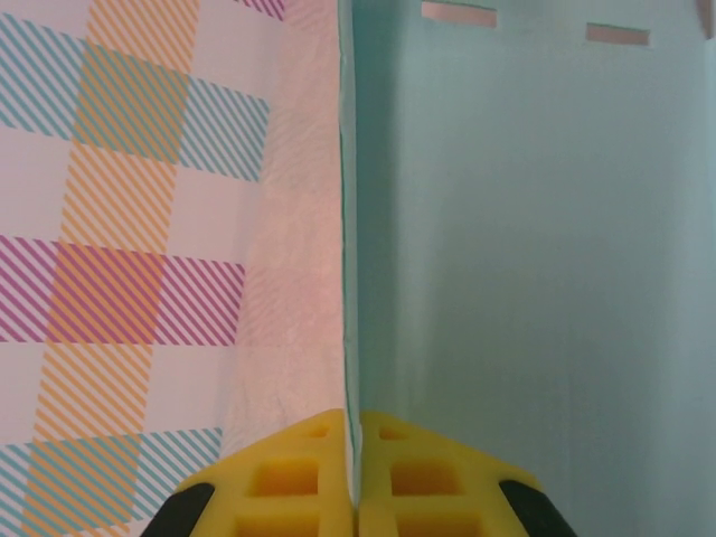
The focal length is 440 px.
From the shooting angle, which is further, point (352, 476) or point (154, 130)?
point (154, 130)

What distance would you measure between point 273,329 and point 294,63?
0.813 feet

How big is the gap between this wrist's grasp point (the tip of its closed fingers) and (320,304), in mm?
230

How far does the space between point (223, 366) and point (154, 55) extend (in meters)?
0.310

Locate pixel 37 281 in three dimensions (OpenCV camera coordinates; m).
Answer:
(-0.268, 0.010, 0.371)

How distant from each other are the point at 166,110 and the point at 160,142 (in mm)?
31

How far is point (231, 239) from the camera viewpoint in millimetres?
456

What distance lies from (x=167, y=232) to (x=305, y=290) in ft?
0.565

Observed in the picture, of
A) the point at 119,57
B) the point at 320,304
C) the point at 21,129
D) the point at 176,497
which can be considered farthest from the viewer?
the point at 119,57

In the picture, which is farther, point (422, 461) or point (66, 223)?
point (66, 223)

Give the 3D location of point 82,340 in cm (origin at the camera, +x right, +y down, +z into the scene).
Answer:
(-24.3, 6.4, 39.2)

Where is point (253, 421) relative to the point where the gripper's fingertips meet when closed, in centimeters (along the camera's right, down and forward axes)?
(-9.0, 10.2, 30.3)

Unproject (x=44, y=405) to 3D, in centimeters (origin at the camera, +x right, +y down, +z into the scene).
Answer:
(-26.9, 11.9, 38.0)

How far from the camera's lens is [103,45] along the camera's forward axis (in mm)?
383

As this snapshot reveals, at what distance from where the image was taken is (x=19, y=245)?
14.26 inches

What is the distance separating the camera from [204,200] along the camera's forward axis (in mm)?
438

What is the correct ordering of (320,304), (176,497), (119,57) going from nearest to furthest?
(176,497)
(320,304)
(119,57)

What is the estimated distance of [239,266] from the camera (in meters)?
0.463

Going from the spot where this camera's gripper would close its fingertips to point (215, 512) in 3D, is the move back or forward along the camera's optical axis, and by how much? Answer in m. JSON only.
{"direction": "back", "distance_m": 0.036}

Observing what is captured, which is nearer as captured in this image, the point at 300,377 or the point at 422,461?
the point at 422,461

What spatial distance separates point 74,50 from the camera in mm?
372

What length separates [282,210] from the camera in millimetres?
395

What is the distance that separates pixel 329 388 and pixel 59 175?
295 mm

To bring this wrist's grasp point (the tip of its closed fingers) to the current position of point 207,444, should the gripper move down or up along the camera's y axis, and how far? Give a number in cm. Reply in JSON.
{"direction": "down", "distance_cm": 14.9}

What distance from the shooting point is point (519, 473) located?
0.065 m

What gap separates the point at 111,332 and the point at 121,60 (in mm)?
247

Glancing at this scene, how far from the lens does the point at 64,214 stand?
1.238ft
